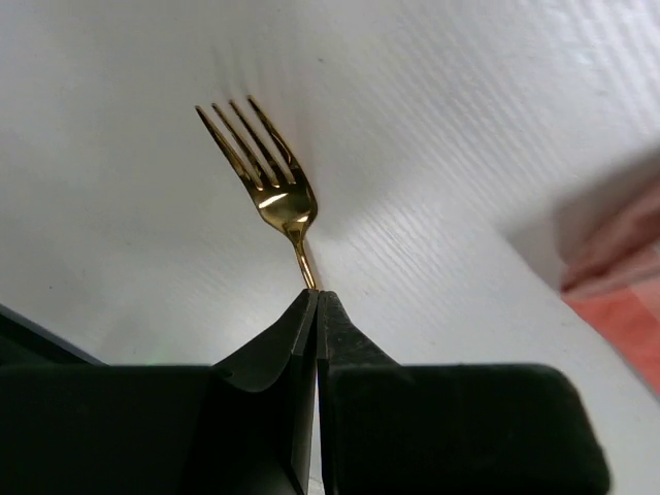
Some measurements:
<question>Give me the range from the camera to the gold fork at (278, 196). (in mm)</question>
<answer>~149 mm.</answer>
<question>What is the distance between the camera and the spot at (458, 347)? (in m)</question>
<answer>~0.192 m.</answer>
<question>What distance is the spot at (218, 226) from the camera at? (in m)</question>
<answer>~0.164 m.</answer>
